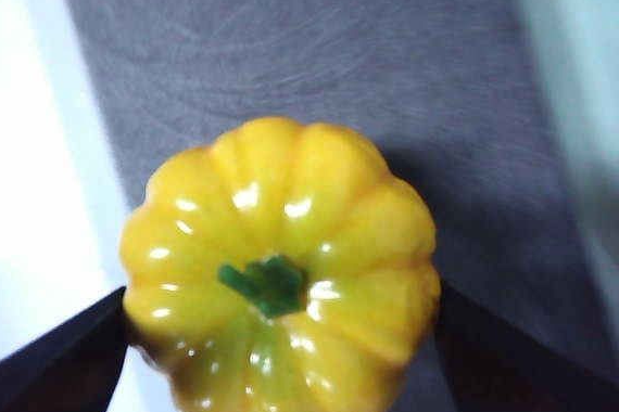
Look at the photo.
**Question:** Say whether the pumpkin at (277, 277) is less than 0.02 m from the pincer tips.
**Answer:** No.

